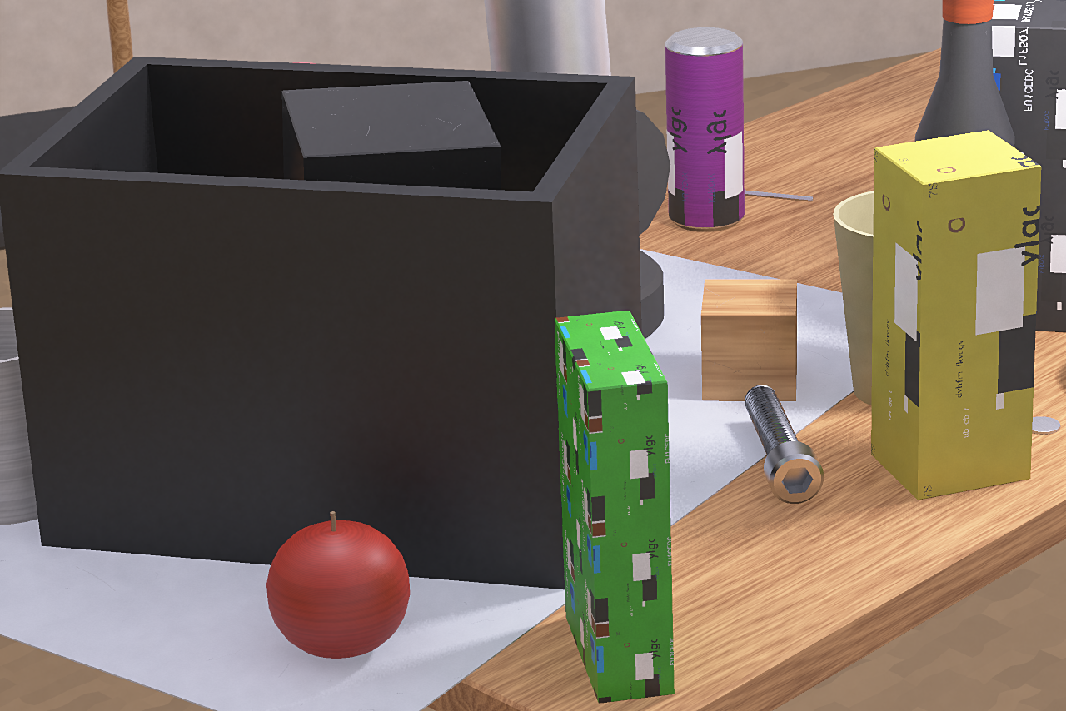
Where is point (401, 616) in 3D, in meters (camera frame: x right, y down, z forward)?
(-0.067, 0.132, 1.457)

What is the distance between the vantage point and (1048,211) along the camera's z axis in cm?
178.1

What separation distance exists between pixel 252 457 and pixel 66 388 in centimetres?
10.9

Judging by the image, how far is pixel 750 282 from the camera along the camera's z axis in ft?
5.763

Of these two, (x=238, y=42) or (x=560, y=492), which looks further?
(x=238, y=42)

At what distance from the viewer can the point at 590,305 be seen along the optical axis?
1.538 metres

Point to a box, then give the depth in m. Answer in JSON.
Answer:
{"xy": [615, 504], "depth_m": 1.375}

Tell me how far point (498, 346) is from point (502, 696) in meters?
0.181

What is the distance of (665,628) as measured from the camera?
1.407m

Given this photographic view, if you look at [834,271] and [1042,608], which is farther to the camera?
[1042,608]

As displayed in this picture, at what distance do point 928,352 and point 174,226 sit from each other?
1.362ft

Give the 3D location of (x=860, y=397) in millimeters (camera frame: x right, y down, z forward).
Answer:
(197, 25, 1727)

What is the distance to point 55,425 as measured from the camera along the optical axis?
156.1cm

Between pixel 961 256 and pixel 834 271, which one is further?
pixel 834 271

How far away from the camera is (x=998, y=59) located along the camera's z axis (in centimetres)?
174.9

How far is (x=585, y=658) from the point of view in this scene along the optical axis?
4.743 feet

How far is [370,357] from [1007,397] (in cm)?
36.4

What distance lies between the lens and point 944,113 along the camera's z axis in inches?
67.64
